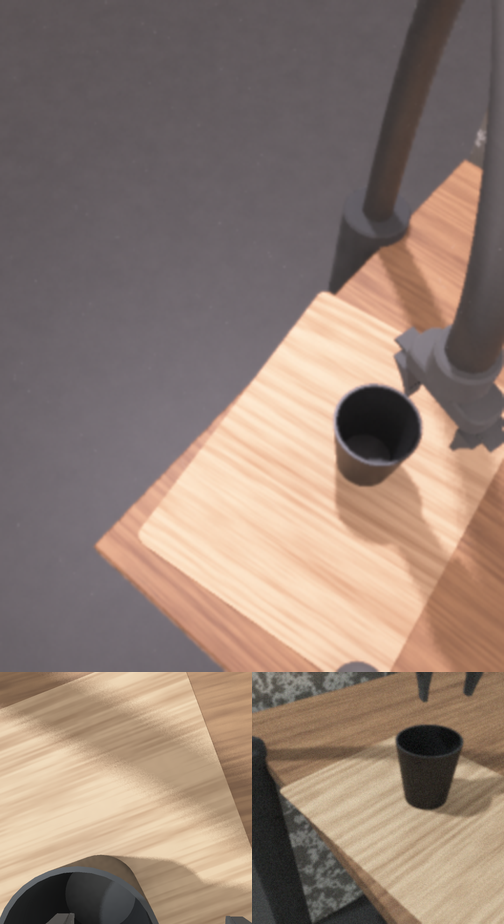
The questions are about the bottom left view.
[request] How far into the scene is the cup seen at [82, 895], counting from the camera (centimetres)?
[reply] 26 cm
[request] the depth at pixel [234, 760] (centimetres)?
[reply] 26 cm
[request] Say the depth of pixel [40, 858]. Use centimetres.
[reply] 27 cm
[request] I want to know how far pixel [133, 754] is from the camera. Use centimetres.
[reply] 26 cm
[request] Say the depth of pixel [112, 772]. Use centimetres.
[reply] 26 cm
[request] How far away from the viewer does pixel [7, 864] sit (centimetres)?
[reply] 27 cm
